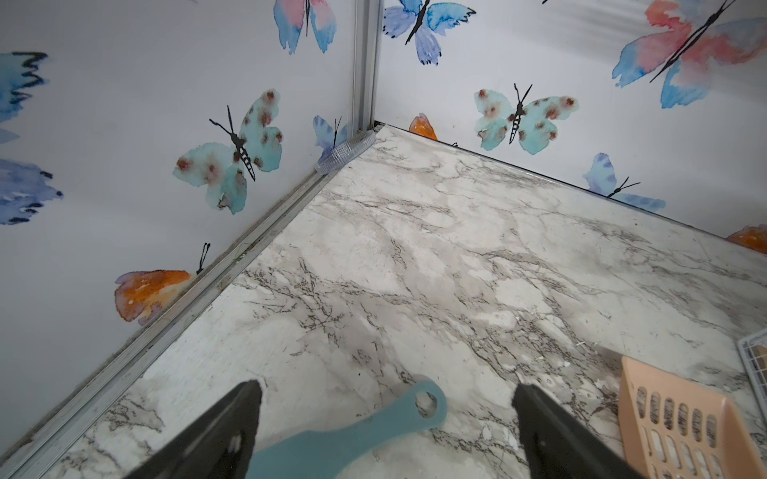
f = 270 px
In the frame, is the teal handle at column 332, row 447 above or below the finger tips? Below.
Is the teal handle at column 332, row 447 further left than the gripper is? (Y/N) Y.
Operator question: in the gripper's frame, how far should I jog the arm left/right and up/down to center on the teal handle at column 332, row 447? 3.7 centimetres left, 11.0 centimetres down.
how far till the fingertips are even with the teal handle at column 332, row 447 4.2 centimetres.
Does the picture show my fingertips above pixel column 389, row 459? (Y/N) Y.
